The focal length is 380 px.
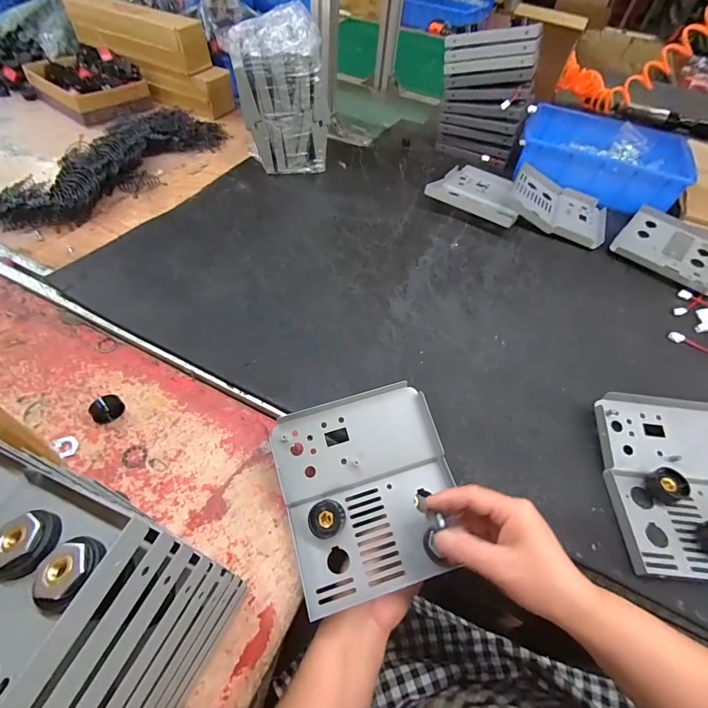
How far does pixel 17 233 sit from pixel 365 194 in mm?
560

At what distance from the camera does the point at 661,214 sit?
0.69 m

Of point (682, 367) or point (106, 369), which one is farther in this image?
point (682, 367)

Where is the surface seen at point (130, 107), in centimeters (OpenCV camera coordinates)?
(-48.2, -53.1, 81.1)

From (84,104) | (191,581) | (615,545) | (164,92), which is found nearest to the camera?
(191,581)

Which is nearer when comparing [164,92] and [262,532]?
[262,532]

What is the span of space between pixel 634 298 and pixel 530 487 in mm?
382

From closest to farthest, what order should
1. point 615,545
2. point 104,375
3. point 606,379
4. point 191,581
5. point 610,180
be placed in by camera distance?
point 191,581 → point 615,545 → point 104,375 → point 606,379 → point 610,180

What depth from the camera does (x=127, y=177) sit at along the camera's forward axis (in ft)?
2.22

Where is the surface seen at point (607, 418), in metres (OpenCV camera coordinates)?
(0.272, 0.069, 0.412)

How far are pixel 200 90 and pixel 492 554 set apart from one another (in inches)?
39.22

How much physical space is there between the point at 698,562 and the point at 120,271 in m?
0.72

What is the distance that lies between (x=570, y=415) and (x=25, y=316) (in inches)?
26.38

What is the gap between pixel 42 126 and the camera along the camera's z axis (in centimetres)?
78.0

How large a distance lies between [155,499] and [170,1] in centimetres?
117.5

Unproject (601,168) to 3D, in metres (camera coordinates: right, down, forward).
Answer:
(0.450, -0.339, 0.695)

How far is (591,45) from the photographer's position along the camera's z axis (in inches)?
81.28

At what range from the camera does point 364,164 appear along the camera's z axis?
30.61 inches

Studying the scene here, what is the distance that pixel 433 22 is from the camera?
63.04 inches

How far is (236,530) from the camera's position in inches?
13.94

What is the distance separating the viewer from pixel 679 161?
2.458 ft

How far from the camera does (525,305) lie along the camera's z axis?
535mm
